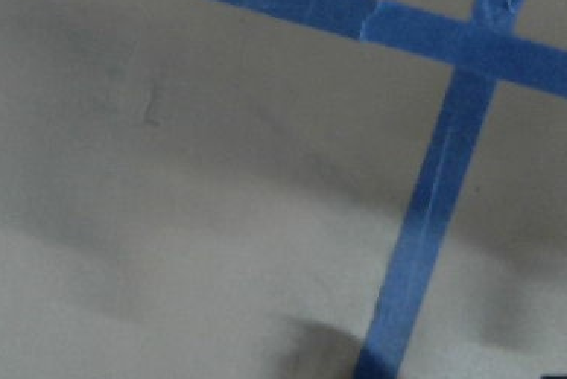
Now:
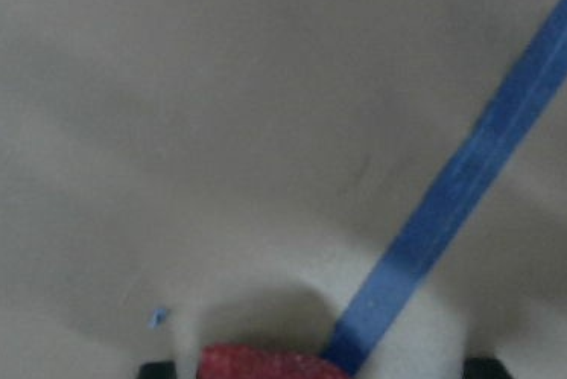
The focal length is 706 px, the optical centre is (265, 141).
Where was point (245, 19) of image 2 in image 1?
[171, 271]
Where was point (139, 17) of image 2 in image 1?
[91, 290]
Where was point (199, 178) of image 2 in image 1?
out of view
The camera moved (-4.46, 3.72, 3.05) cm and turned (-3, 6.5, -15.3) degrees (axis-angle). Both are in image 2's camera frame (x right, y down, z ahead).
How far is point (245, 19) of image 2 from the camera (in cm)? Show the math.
Same point in image 1: (171, 271)
Lens distortion: small
Corrected for the turn = (171, 271) rotated by (3, -6.5, 15.3) degrees = (63, 196)
Parallax in x = 63 − 245 = -182 px
Pixels from centre = 63 − 265 = -202 px
Depth = (focal length × move right − pixels from centre × move ahead) / parallax = (706 × (-4.46) − (-202) × 3.05) / (-182) = (-3148.76 − (-616.1)) / (-182) = -2532.66 / (-182) = 13.9 cm
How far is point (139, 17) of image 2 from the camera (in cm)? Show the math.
Same point in image 1: (91, 290)
Lens distortion: small
Corrected for the turn = (91, 290) rotated by (3, -6.5, 15.3) degrees = (-24, 194)
Parallax in y = 194 − 17 = 177 px
Pixels from centre = 194 − 141 = 53 px
Depth = (focal length × move down − pixels from centre × move ahead) / parallax = (706 × 3.72 − 53 × 3.05) / 177 = (2626.32 − 161.65) / 177 = 2464.67 / 177 = 13.9 cm
